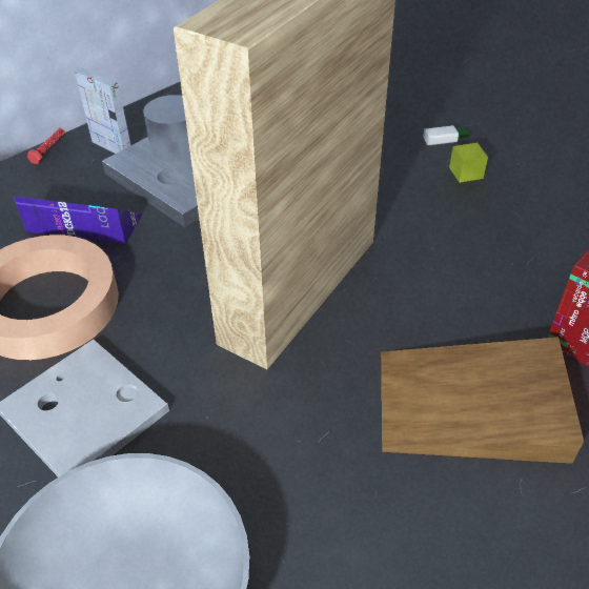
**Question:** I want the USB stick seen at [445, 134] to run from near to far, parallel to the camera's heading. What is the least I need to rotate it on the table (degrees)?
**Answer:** 80

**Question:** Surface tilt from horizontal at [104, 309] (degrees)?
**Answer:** 90

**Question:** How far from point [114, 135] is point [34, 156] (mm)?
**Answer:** 79

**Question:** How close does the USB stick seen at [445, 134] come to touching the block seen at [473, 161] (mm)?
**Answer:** 37

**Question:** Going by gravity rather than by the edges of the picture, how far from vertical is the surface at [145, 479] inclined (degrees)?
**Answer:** 35

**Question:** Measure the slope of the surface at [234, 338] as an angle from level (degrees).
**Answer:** 90

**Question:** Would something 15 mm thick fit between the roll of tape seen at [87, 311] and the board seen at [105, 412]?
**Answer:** No.

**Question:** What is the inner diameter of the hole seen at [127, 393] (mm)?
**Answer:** 15

